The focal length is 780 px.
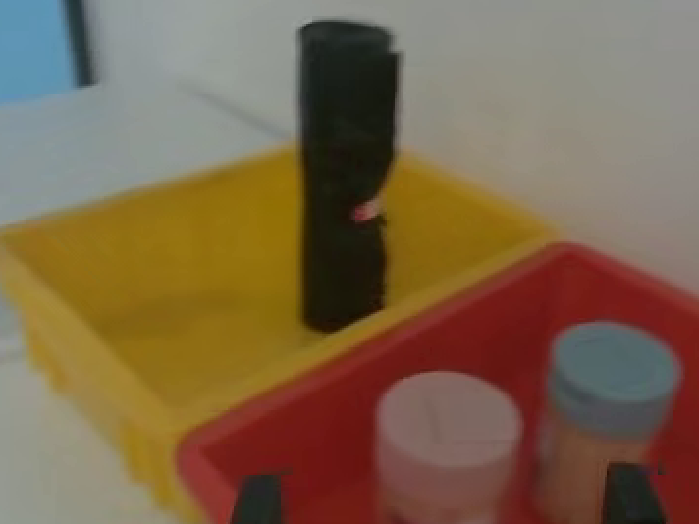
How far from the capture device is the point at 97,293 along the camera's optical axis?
1.418ft

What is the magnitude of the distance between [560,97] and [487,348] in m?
0.170

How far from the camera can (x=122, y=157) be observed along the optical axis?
0.627 m

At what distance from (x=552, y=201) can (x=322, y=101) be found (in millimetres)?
185

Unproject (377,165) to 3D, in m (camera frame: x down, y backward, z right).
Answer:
(-0.047, -0.387, 0.015)

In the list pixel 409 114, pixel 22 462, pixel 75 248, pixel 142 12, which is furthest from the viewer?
pixel 142 12

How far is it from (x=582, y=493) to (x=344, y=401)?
0.345 feet

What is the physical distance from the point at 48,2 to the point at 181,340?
670mm

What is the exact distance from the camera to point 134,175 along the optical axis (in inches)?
23.69

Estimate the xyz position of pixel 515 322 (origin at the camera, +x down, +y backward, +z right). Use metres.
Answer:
(0.031, -0.384, 0.083)

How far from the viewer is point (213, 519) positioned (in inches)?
9.66

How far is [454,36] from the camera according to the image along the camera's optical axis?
0.502m

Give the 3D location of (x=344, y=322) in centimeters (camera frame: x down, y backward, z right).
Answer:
(3.4, -43.4, -0.2)

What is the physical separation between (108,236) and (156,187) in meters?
0.037

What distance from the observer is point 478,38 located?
48.7cm

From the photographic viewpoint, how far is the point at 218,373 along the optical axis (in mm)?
409

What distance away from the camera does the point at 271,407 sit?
287 mm

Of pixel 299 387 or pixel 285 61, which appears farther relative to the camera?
pixel 285 61

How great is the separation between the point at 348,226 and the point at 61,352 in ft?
0.503

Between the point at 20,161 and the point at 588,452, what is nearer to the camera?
the point at 588,452

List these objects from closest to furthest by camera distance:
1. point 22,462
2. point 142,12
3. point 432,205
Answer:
1. point 22,462
2. point 432,205
3. point 142,12

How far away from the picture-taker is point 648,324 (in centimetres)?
37.1

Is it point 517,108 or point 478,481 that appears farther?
point 517,108
